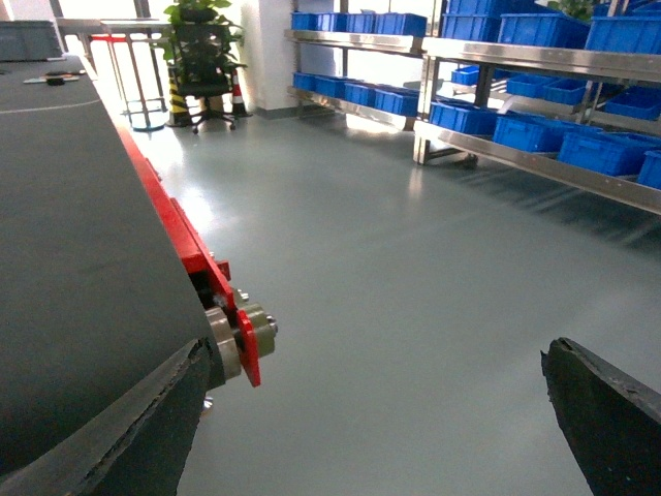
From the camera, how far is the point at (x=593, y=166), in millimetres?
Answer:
2184
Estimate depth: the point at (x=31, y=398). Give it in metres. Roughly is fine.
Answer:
0.36
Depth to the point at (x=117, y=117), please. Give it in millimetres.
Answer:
1167
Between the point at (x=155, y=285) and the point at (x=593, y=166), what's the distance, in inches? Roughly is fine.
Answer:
93
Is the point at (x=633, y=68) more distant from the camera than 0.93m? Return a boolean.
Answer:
True
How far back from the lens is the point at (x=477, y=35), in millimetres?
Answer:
2517
